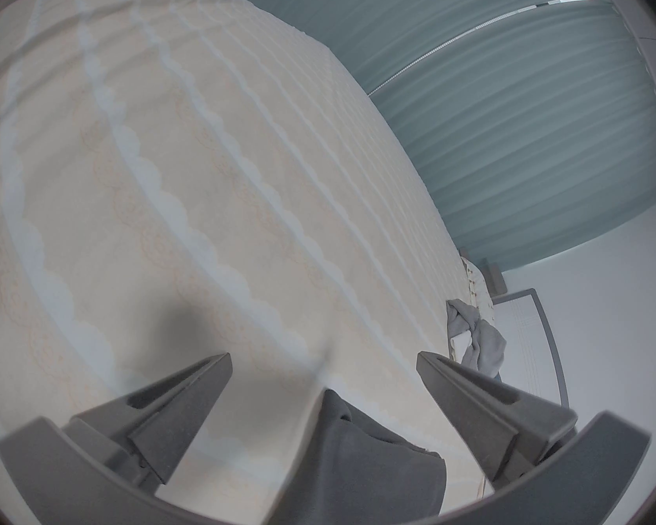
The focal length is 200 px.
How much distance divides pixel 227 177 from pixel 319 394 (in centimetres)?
17.1

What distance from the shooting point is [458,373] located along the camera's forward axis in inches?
2.51

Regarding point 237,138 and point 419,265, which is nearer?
point 237,138

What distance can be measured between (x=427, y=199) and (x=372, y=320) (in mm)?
843

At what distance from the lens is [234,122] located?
0.148m

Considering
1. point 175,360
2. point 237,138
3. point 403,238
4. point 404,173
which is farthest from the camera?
point 404,173

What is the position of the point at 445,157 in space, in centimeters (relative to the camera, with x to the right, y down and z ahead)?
(75.8, -66.6, 110.9)

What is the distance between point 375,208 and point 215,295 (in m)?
0.273

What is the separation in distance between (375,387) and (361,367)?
0.032m

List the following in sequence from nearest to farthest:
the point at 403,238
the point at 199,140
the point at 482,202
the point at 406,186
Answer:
the point at 199,140
the point at 403,238
the point at 406,186
the point at 482,202

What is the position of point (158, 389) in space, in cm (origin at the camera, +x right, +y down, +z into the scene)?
(-5.7, 4.3, 4.9)

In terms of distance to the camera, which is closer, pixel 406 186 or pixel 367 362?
pixel 367 362

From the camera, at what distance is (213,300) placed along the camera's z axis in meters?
0.103

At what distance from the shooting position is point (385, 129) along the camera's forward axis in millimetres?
737

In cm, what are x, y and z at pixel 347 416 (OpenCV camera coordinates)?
(1.6, 11.5, 13.0)

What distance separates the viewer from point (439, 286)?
484 mm

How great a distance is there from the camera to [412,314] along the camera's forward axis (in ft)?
0.980

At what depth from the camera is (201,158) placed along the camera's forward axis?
0.118 metres

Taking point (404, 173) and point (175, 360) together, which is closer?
point (175, 360)

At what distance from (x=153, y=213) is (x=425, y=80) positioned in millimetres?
1451

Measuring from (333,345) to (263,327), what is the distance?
65 mm

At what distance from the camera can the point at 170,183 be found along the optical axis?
0.098 meters

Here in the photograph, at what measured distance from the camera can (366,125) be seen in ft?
1.648
